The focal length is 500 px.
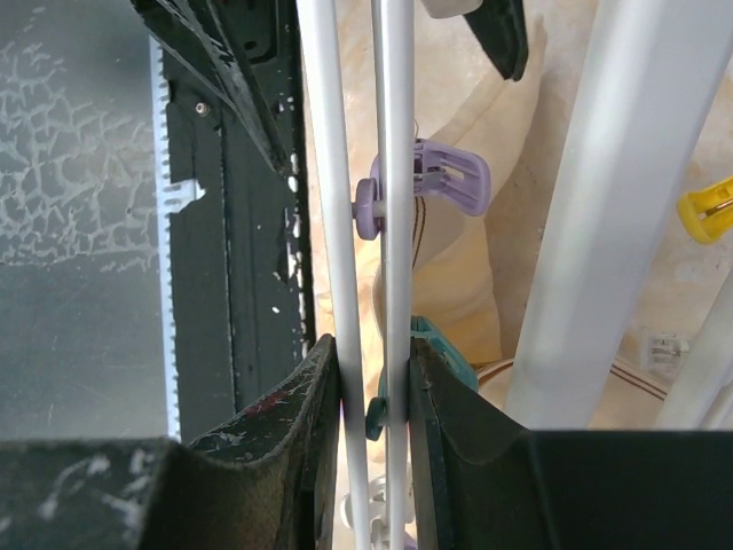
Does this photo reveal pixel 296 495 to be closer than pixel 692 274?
Yes

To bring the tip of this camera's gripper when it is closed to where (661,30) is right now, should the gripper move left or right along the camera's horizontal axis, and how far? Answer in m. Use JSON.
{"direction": "right", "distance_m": 0.049}

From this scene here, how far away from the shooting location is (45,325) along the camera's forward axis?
45.2 centimetres

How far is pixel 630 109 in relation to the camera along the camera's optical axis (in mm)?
91

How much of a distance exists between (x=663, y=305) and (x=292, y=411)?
0.895 ft

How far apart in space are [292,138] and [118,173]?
162 millimetres

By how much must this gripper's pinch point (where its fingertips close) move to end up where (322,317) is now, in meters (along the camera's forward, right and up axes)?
(0.215, -0.036, -0.010)

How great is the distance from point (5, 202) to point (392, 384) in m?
0.495

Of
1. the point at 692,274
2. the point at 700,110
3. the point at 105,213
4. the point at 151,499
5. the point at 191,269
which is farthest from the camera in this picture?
the point at 105,213

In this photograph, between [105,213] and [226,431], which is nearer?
[226,431]

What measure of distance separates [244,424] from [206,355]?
328 millimetres

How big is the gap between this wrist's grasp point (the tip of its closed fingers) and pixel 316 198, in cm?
23.6

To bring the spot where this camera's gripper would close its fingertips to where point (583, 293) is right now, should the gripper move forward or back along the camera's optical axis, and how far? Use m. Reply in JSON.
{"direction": "back", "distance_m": 0.037}

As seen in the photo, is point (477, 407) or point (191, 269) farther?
point (191, 269)

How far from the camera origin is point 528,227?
31.3 cm

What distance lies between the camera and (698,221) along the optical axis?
0.503 feet

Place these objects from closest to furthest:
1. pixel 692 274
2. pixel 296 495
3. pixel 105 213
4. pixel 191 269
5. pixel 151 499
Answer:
1. pixel 151 499
2. pixel 296 495
3. pixel 692 274
4. pixel 191 269
5. pixel 105 213

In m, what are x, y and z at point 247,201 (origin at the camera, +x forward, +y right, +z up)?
(0.386, -0.090, 0.057)

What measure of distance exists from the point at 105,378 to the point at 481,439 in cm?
43.1

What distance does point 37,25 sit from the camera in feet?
1.518

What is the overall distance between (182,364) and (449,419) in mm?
358

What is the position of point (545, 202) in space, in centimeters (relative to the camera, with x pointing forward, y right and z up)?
(31.0, 11.5, 4.6)

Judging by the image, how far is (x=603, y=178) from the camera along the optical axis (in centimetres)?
9.8

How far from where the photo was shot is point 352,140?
1.175 feet

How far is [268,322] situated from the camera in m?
0.378

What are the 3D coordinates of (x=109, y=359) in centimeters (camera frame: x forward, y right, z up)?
(42.7, -21.6, -7.1)

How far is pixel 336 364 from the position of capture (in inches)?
4.90
